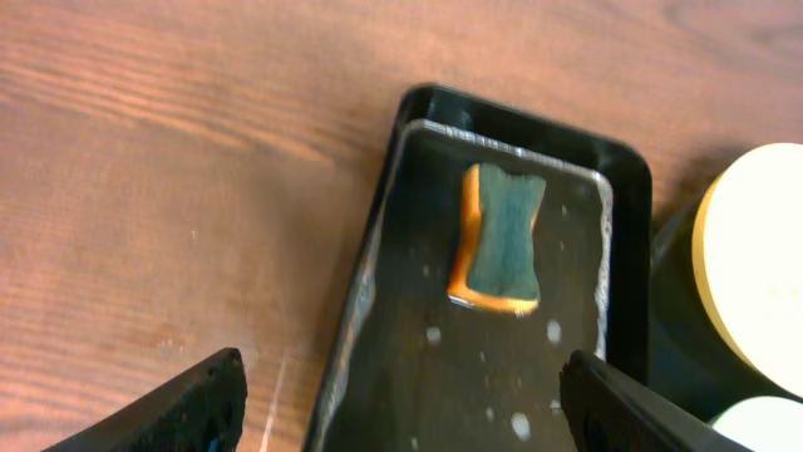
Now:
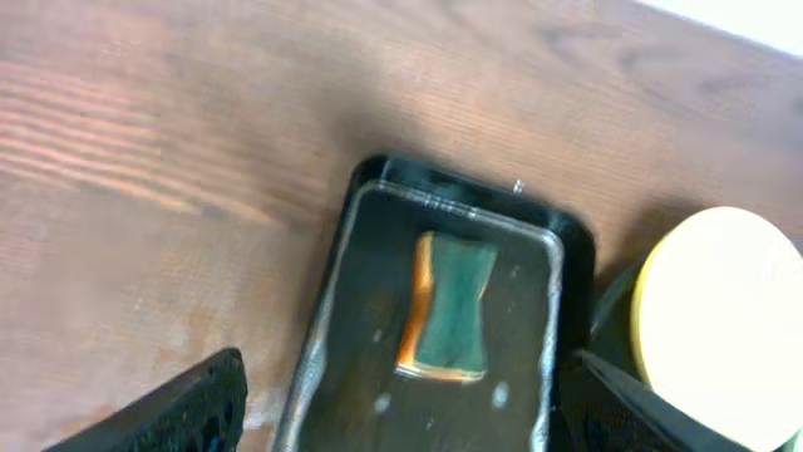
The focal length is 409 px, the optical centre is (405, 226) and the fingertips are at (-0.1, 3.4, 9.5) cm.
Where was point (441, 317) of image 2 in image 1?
[491, 244]
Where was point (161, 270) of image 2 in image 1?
[215, 202]
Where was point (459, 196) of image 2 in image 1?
[504, 136]
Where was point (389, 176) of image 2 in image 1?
[434, 116]
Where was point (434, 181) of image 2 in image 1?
[479, 121]
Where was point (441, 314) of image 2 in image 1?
[491, 241]
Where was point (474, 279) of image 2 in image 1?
[525, 207]
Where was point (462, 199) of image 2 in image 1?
[507, 139]
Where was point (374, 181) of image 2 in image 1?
[419, 121]
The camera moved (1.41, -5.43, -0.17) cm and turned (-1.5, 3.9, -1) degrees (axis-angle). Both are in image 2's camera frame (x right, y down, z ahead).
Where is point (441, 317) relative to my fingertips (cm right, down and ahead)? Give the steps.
Match in image 1: (491, 244)
Lens distortion: small
Without the rotation = (491, 244) rotated by (1.5, -3.9, 1) degrees = (462, 234)
Disparity in y = 234 - 317 = -83 px
Pixels from centre = 234 - 226 = 8 px
Depth = (focal length * move down - pixels from centre * move ahead) / disparity = (409 * (-5.43) - 8 * (-0.17)) / (-83) = (-2220.87 - (-1.36)) / (-83) = -2219.51 / (-83) = 26.7 cm
Right of the camera = (x - centre x) * depth / focal length = (441 - 405) * 26.7 / 409 = 2.4 cm
Down from the camera = (y - centre y) * depth / focal length = (317 - 226) * 26.7 / 409 = 5.9 cm
From the fingertips = (right, down, depth) - fingertips = (2.4, 5.9, 26.7) - (-0.1, 3.4, 9.5) = (2.5, 2.5, 17.2) cm
Between the fingers? no
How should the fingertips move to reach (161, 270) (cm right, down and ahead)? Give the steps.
Match in image 1: (215, 202)
Lens distortion: small
Without the rotation = (215, 202) rotated by (1.5, -3.9, 1) degrees = (180, 187)
Disparity in y = 187 - 270 = -83 px
Pixels from centre = 187 - 226 = -39 px
Depth = (focal length * move down - pixels from centre * move ahead) / disparity = (409 * (-5.43) - (-39) * (-0.17)) / (-83) = (-2220.87 - 6.63) / (-83) = -2227.5 / (-83) = 26.8 cm
Right of the camera ~ -16.2 cm
Down from the camera ~ 2.9 cm
From the fingertips = (right, down, depth) - fingertips = (-16.2, 2.9, 26.8) - (-0.1, 3.4, 9.5) = (-16.1, -0.5, 17.3) cm
Between the fingers? no
